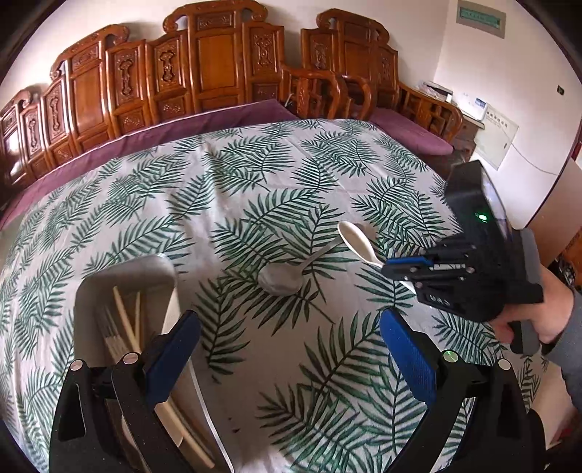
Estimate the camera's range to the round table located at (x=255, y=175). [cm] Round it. 35cm
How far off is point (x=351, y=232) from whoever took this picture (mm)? 277mm
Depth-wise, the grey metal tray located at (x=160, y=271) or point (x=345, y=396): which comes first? point (x=345, y=396)
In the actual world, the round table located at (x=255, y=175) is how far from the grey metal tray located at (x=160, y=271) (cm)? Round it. 23cm
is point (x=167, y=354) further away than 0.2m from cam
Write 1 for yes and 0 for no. 0
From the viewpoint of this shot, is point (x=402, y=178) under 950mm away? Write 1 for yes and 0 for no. 1
